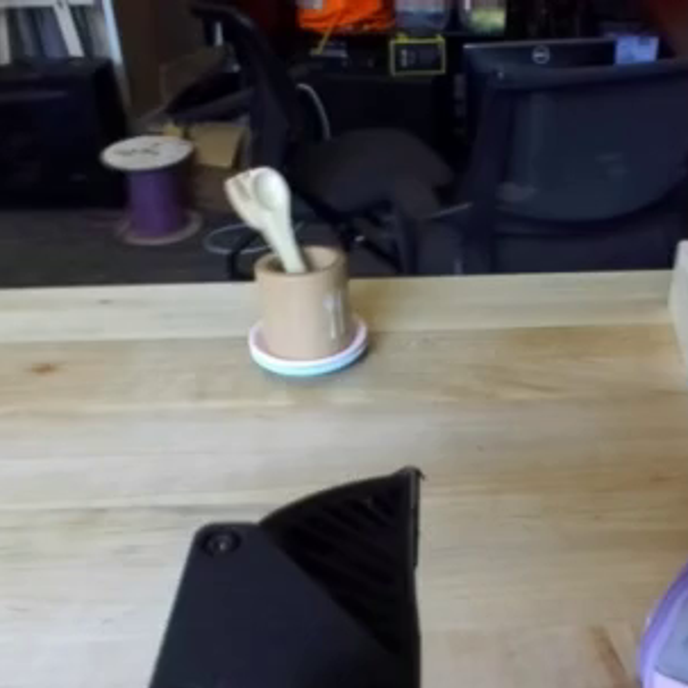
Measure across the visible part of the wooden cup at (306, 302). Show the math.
True span ≈ 6.2 cm
Endpoints: (262, 306), (348, 300)
Apparent span = √((348 - 262)² + (306 - 300)²) = 86 px
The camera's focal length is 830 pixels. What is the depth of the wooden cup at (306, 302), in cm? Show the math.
Depth = focal length · true span / apparent span = 830 · 6.2 / 86 = 59.8 cm
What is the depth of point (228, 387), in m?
0.582
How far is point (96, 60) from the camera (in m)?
3.199
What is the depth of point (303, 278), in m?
0.575
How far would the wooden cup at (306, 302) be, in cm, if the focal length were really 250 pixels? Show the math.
Depth = focal length · true span / apparent span = 250 · 6.2 / 86 = 18.0 cm
